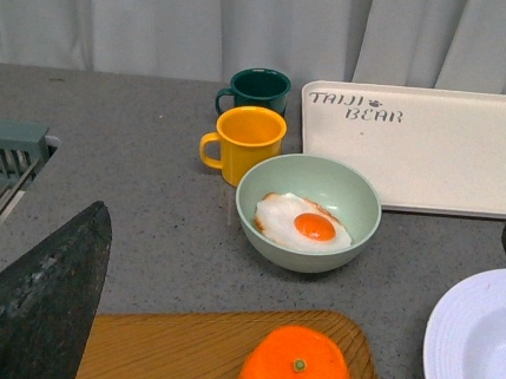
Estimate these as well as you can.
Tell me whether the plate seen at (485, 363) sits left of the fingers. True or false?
False
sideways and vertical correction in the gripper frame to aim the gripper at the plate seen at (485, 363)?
16.7 cm to the right, then 27.2 cm down
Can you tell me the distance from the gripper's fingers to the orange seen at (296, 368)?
22.4 cm
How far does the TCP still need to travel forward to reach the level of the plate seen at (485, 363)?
14.7 cm
